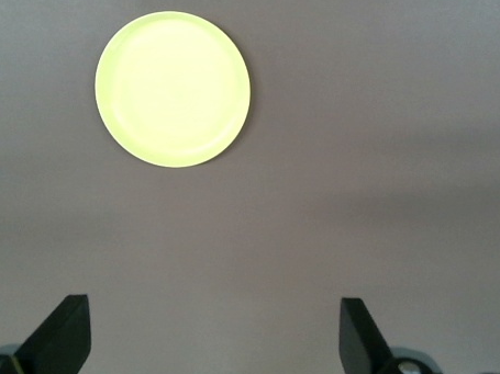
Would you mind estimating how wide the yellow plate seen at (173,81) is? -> 18.4 centimeters, roughly.
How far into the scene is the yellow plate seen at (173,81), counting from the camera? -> Looks like 51.3 centimeters.
